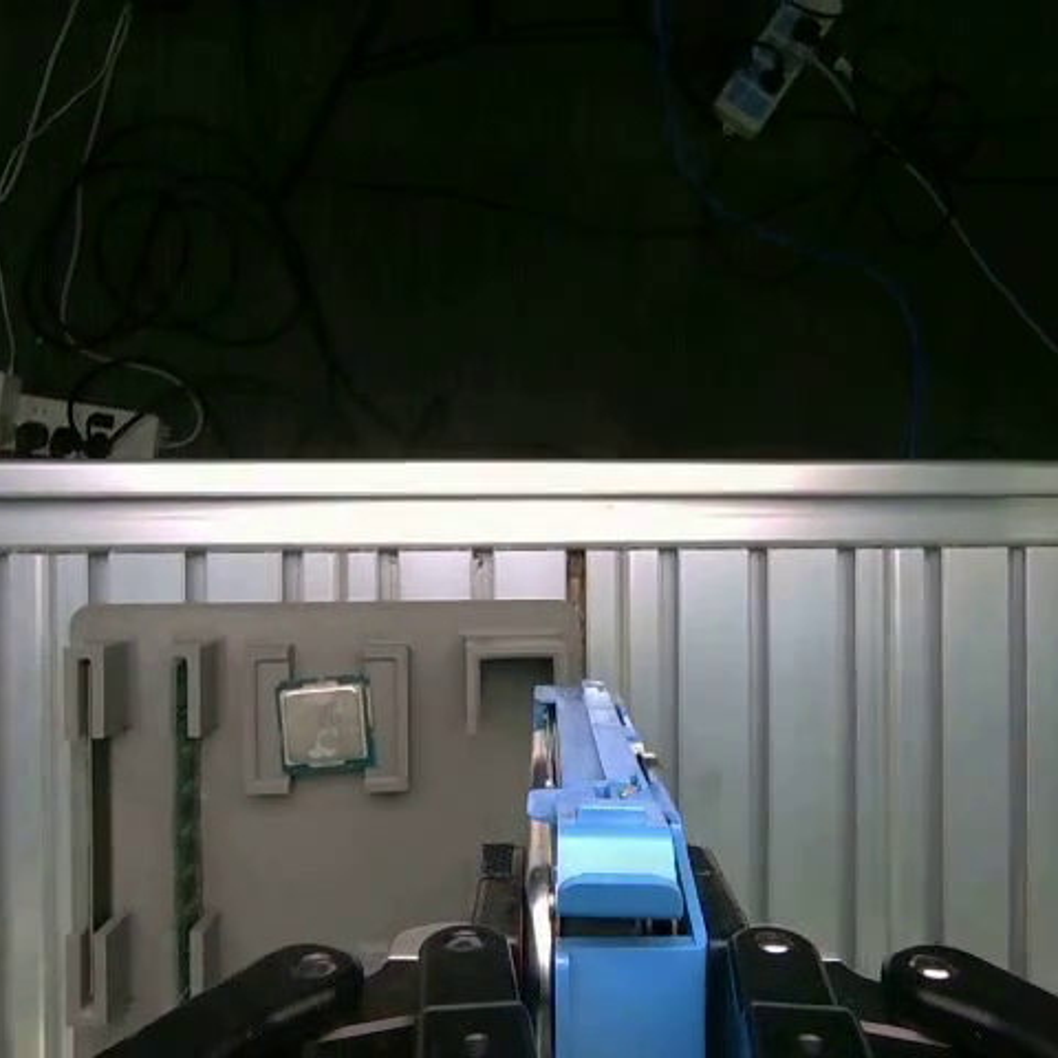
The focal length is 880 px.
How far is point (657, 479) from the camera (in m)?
0.378
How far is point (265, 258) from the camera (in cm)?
117.9
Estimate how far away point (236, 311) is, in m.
1.176
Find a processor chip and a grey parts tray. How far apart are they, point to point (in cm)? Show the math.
Processor chip: pixel (322, 715), depth ≈ 34.6 cm
Grey parts tray: pixel (217, 858), depth ≈ 35.5 cm
Difference in the image plane ≈ 7.6 cm
Depth difference = 35.5 - 34.6 = 0.9 cm
Straight-line distance = sqrt(difference in the image plane^2 + depth difference^2) = sqrt(7.6^2 + 0.9^2) = 7.7 cm
